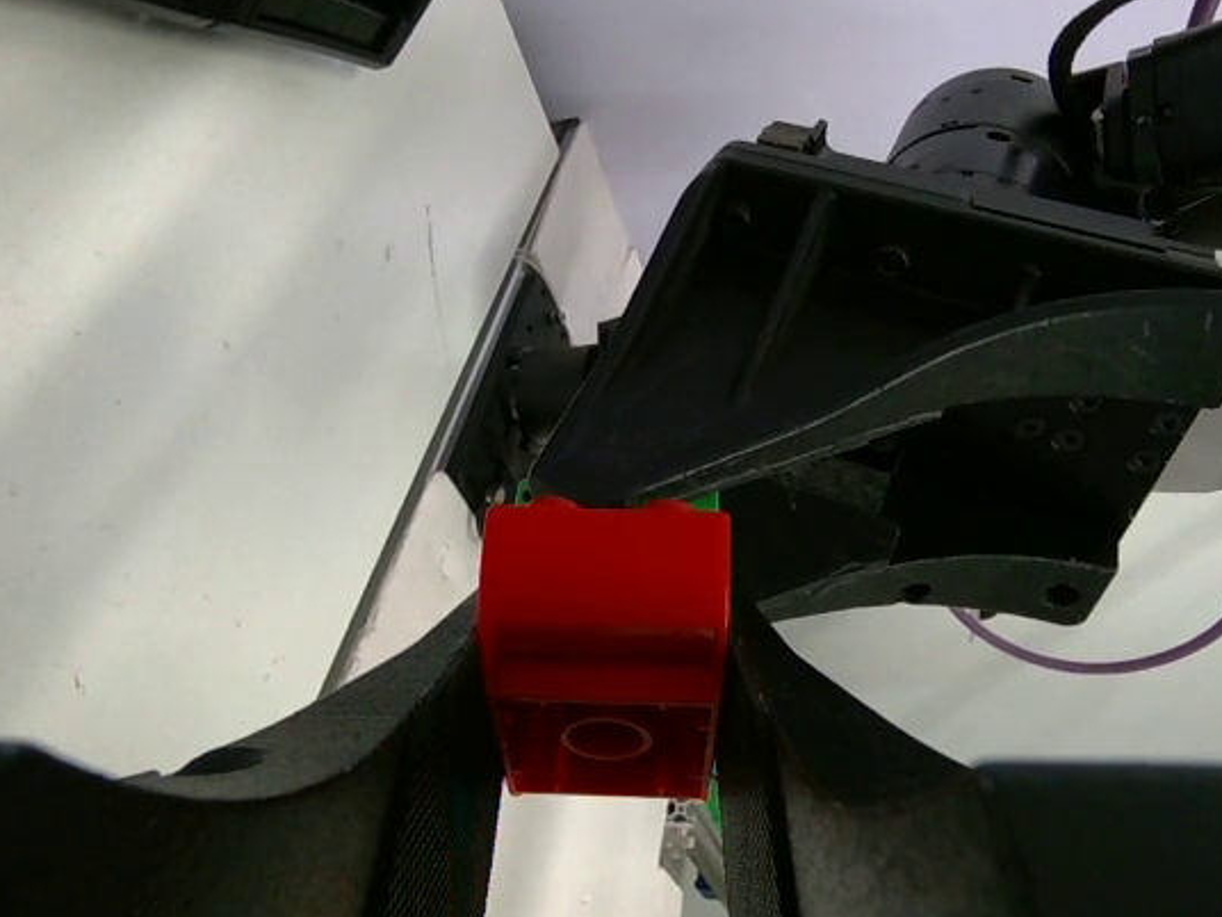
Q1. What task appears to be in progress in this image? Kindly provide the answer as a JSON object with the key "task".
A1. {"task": "holding a red toy block between the fingers of a gripper, near a second robotic arm"}

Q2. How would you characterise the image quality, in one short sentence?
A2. The image is adequately lit and reasonably clear, although it is slightly soft and grainy.

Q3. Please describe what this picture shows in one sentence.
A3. The picture shows a red toy block held between dark gripper fingers, with another black robotic arm behind it and a white surface to the left.

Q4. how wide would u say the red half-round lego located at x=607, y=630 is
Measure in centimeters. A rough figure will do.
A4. approx. 3 cm

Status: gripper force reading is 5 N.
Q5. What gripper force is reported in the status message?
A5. The reported gripper force is 5 N.

